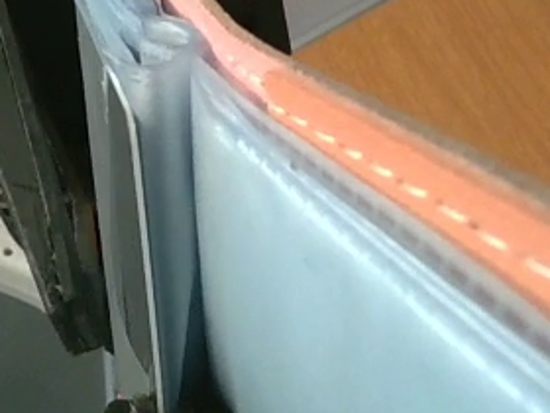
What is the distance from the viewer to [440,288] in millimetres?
68

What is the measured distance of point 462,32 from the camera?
623 millimetres

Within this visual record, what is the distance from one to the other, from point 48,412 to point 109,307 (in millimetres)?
517

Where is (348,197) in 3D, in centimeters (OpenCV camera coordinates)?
(0.7, -0.1, 7.4)

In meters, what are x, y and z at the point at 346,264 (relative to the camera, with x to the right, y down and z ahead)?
(0.006, 0.005, 0.074)

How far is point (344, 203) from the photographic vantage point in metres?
0.07

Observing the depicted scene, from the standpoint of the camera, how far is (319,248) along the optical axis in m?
0.08

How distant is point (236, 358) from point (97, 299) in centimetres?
4.5

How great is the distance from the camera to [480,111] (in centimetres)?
57.7

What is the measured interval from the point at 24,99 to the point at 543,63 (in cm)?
49.7

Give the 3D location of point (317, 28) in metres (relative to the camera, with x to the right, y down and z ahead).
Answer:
(0.040, -0.175, 0.765)

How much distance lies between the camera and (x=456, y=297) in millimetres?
68

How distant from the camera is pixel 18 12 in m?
0.17

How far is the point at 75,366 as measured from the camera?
61.7 centimetres

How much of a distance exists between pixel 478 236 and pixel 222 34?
3.7 cm

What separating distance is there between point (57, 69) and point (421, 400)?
0.14 meters

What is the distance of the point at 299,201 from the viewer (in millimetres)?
77
